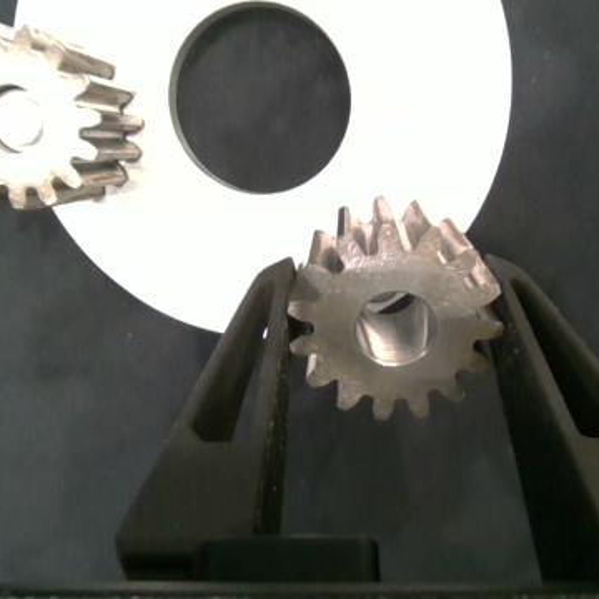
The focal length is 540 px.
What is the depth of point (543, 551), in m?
0.083
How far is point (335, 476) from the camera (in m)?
0.186
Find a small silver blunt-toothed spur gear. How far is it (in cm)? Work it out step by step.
Position in the image: (398, 288)
Endpoints: (296, 279), (483, 339)
Size in pixels = sqrt((483 - 296)^2 + (339 - 279)^2) = 196 px
Actual size ≈ 3.7 cm
Depth = focal length * actual size / size in pixels = 540 * 3.7 / 196 = 10.2 cm
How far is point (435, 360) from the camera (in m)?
0.104
